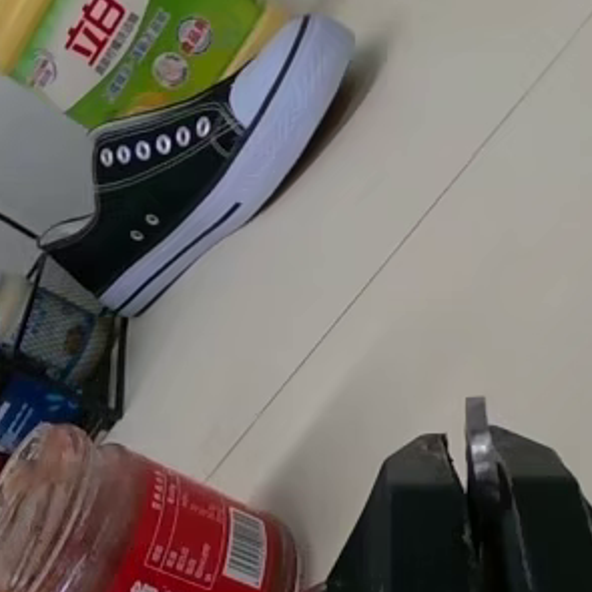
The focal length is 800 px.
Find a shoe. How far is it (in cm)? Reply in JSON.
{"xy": [183, 171], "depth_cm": 45.5}
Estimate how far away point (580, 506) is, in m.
0.076
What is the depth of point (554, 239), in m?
0.222
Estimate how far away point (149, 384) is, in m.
0.459
